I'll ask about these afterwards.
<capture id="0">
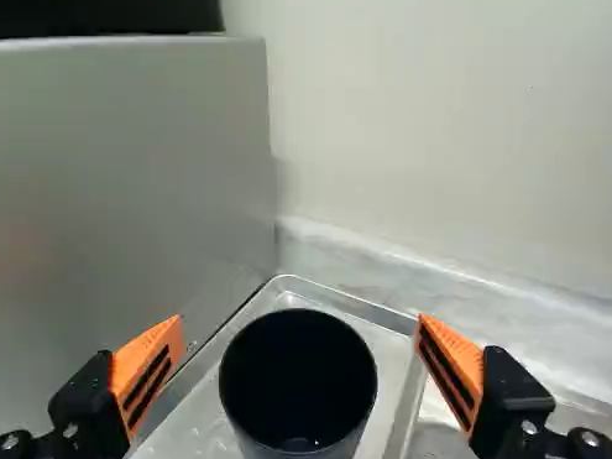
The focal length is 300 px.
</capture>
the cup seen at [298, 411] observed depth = 0.24 meters
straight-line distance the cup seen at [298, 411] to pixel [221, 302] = 0.16 meters
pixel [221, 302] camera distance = 0.34 meters
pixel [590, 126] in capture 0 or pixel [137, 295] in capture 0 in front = pixel [137, 295] in capture 0
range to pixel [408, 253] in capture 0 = 0.39 meters
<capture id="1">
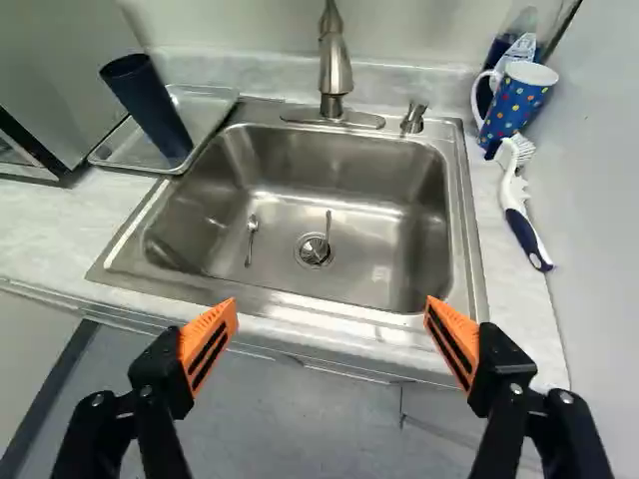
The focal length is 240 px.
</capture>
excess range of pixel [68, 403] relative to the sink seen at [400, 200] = 0.36 meters
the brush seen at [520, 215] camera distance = 0.40 meters
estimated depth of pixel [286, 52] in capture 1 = 0.58 meters
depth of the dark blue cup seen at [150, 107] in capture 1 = 0.43 meters
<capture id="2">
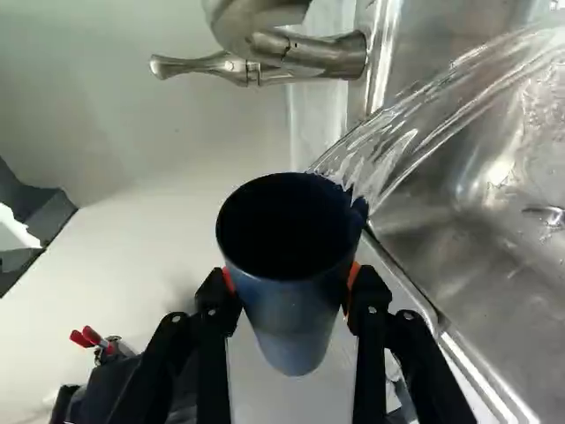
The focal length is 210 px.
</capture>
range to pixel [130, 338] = 0.66 meters
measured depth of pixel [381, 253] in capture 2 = 0.33 meters
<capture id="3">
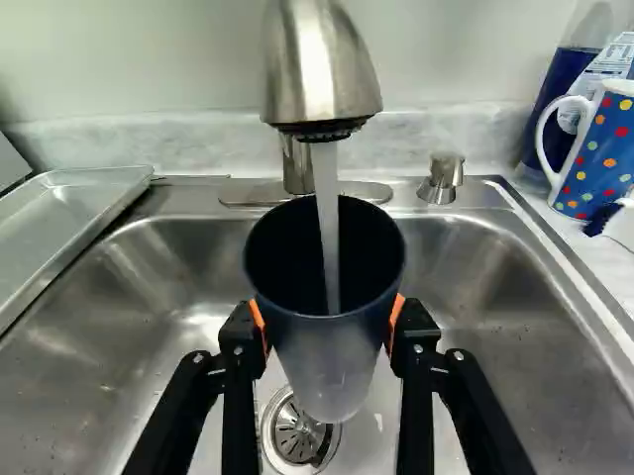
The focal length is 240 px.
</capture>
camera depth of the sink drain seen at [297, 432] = 0.33 meters
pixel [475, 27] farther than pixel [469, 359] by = 0.18 meters
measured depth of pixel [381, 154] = 0.39 meters
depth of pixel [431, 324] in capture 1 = 0.17 meters
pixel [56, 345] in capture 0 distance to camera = 0.18 meters
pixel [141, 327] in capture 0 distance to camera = 0.24 meters
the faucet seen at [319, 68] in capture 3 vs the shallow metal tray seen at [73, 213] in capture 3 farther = the shallow metal tray
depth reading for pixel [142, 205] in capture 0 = 0.22 meters
